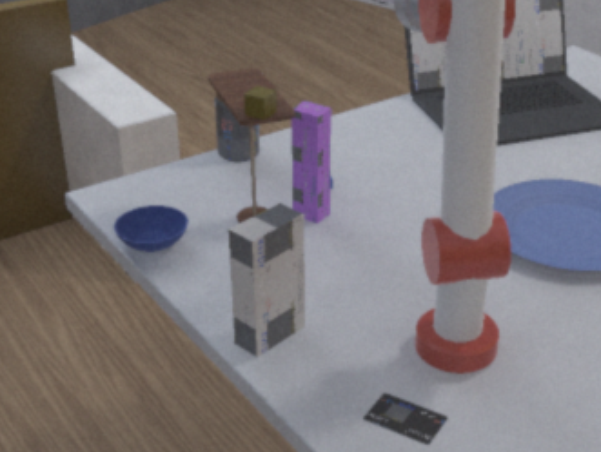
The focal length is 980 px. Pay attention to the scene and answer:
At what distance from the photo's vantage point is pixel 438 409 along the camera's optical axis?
1.15m

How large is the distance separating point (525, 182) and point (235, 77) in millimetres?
500

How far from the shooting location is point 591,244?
56.84 inches

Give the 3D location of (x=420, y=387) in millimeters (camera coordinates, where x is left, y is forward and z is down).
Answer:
(-146, 1182, 196)

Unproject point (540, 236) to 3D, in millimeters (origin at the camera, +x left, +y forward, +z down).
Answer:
(-363, 1463, 16)

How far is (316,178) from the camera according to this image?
4.812 ft

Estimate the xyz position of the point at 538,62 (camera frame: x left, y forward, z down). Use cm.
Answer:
(-48.2, 195.5, -33.2)

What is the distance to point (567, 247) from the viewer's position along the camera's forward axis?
1.44 meters

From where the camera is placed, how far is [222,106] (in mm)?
1632

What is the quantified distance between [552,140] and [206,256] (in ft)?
2.30

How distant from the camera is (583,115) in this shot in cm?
181.2

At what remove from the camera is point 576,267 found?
53.71 inches

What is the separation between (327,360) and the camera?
1.23 m

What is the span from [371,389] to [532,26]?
1.04 m

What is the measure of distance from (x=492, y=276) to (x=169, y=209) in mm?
549

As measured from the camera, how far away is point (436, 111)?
1828mm
